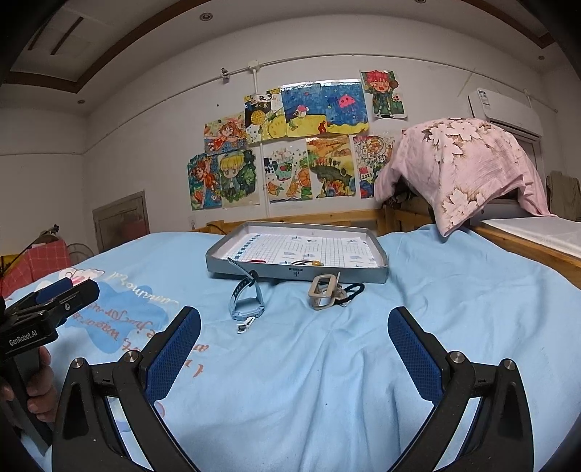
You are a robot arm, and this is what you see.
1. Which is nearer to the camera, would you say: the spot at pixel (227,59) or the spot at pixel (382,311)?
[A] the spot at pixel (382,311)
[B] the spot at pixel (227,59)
A
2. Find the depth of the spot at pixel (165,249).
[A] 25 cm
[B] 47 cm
B
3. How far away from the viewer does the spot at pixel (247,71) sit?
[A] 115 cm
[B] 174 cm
A
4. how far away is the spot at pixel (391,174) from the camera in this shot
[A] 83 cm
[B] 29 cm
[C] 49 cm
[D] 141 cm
A
